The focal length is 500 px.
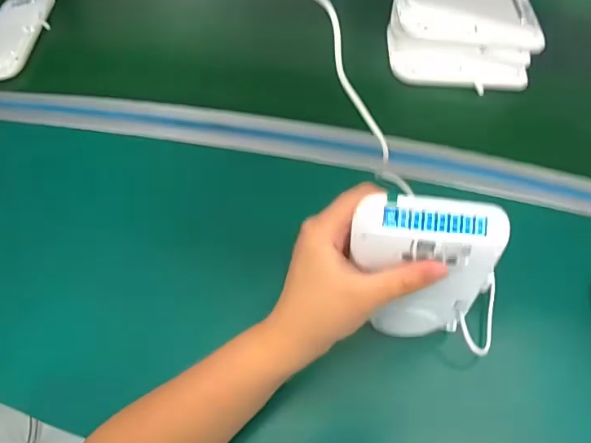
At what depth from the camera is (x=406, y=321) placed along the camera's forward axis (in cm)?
36.9

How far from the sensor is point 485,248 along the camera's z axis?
284 millimetres

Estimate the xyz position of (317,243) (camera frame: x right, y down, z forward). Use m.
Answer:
(0.013, 0.014, 0.314)

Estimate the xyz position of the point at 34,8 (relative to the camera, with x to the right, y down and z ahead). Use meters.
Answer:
(-0.387, -0.306, 0.609)

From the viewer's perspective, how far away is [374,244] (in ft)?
0.96

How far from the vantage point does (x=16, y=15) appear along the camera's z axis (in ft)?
1.97

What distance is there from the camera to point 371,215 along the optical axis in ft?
0.94

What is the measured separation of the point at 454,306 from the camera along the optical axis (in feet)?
1.14

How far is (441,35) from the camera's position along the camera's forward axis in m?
0.45

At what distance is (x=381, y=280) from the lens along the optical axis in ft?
0.97

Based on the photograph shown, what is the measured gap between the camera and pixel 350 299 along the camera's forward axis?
0.30 metres
